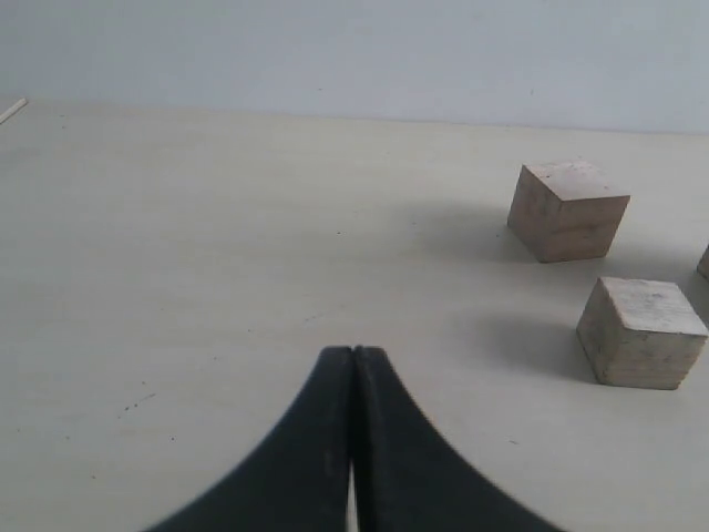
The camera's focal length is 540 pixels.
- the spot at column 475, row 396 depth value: 13 in
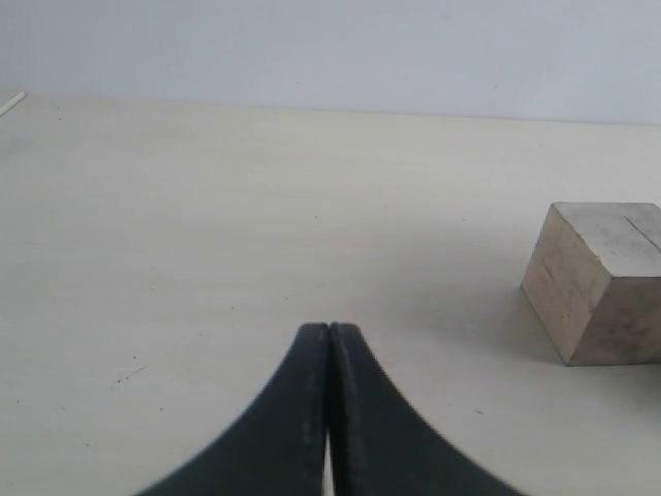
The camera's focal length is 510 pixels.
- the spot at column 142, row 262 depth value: 16 in
